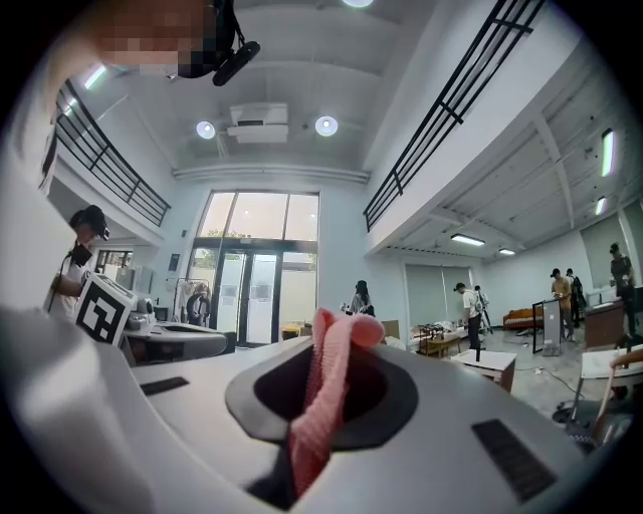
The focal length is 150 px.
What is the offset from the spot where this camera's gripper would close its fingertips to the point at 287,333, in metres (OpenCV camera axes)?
(-0.764, 1.482, 2.918)

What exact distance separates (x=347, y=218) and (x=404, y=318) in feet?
10.18

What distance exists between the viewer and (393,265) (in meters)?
3.90

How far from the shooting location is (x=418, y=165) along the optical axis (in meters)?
2.04

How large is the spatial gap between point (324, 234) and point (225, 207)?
3116 mm

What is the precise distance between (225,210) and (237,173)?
1171mm

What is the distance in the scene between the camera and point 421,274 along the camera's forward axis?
4.07 metres

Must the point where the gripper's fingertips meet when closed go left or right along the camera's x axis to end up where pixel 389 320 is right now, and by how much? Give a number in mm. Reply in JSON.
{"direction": "right", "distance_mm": 1630}

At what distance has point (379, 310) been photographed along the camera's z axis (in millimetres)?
3518

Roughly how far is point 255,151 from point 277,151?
74.2 cm

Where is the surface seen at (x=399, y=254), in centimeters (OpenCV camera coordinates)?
(212.1, -21.2, 402.0)

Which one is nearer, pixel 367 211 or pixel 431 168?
pixel 431 168

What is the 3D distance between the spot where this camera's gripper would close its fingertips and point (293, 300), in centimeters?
366.4

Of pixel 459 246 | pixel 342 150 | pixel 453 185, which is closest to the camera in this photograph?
pixel 453 185

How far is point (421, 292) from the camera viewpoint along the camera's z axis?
390.2 cm

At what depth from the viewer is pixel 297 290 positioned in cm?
367.0

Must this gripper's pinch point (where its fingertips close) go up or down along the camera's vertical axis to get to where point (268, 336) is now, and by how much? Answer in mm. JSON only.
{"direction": "down", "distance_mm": 1719}

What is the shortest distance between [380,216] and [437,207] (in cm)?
146.0

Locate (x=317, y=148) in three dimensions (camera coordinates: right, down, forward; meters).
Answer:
(-0.190, -3.603, 4.136)

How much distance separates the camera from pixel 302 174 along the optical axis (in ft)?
13.34

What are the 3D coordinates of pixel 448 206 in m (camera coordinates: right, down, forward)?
(2.102, -0.943, 2.057)

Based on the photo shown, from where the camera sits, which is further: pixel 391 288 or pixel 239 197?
pixel 239 197

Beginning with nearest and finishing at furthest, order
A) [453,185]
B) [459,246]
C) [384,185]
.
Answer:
[453,185] → [384,185] → [459,246]

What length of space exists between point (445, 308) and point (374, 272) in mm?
2788

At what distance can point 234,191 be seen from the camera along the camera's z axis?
13.613 ft

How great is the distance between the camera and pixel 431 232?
296.7 centimetres

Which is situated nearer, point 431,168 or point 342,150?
point 431,168
